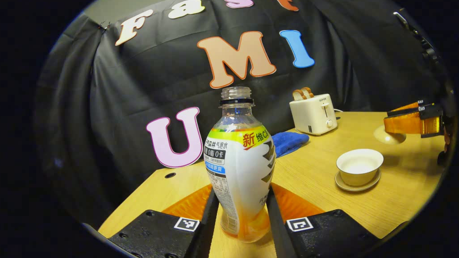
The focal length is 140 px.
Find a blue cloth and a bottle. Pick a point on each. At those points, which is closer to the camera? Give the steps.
Blue cloth: at (288, 140), depth: about 44.8 cm
Bottle: at (238, 147), depth: about 8.9 cm
Depths: 8.9 < 44.8
Closer to the camera: bottle
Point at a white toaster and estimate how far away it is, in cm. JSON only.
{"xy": [311, 110], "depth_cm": 45.4}
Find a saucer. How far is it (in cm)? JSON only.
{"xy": [343, 185], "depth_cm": 16.3}
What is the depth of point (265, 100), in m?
0.663
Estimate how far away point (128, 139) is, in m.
0.563
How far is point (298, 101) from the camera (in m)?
0.534
